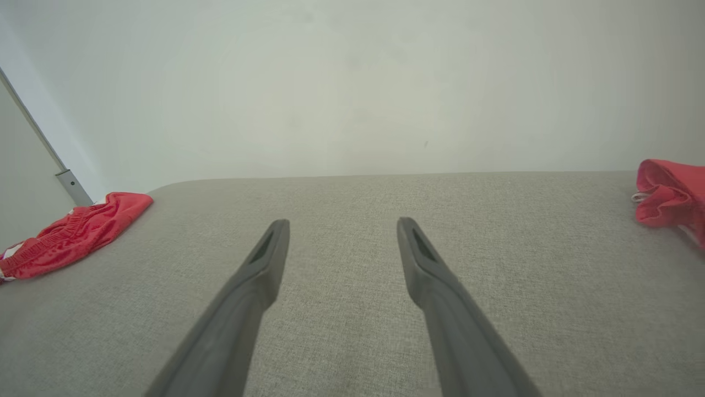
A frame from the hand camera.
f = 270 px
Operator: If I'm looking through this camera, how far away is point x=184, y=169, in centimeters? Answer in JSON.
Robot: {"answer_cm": 77.2}
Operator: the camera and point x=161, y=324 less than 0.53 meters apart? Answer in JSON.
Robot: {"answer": true}
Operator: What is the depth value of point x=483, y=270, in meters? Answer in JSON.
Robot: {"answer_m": 0.207}
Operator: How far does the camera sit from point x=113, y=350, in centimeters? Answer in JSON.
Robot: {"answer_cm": 21.1}
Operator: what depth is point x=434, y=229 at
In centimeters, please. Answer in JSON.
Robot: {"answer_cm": 26.0}
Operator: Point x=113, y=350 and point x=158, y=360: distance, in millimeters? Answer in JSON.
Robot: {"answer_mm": 54}
